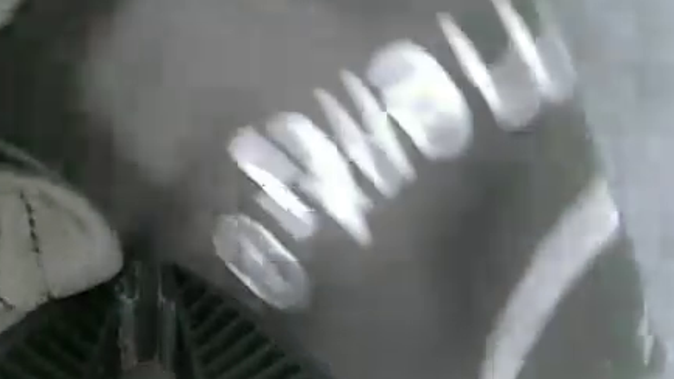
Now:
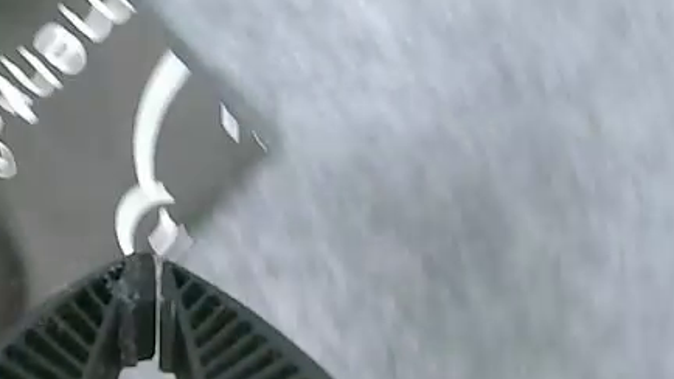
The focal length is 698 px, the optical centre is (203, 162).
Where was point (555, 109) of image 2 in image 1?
out of view
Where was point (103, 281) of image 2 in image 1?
on the gripper
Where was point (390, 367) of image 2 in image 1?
out of view
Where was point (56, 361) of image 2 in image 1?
on the gripper
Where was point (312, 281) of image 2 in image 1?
out of view
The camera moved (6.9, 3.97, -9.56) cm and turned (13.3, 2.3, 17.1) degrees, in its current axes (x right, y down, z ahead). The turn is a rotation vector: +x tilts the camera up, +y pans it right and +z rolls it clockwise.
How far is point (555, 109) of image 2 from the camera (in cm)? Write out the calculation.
Match in image 1: out of view, so can't triangulate
Depth by eye: about 26.3 cm
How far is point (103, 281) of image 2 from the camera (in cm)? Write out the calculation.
Match in image 1: it moves with the camera, so can't triangulate
Depth by eye: about 12.4 cm
